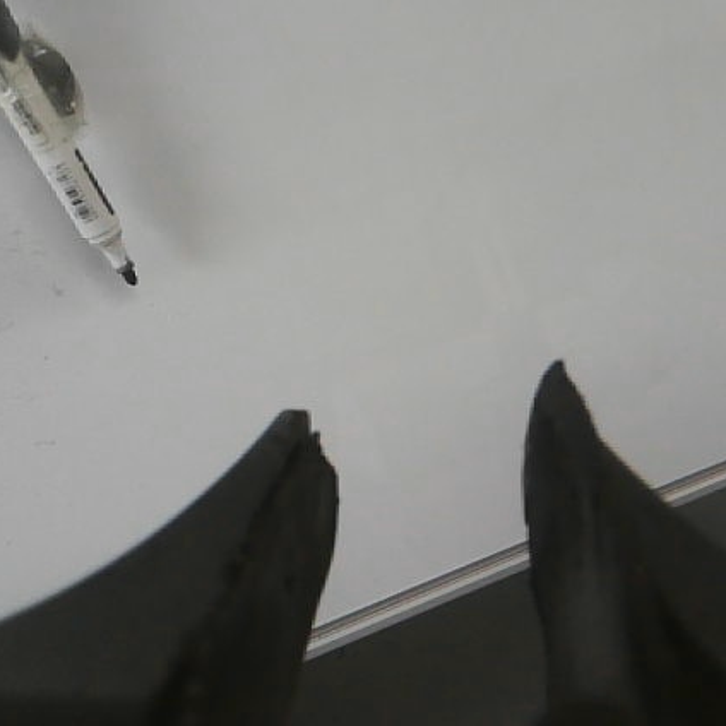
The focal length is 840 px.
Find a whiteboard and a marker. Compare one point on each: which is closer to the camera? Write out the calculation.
Whiteboard: at (418, 153), depth ~ 36.1 cm
Marker: at (29, 83), depth ~ 28.5 cm
Compare the depths: 28.5 < 36.1
Answer: marker
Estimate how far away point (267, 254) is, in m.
0.358
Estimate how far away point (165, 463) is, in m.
0.382
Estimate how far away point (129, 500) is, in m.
0.384
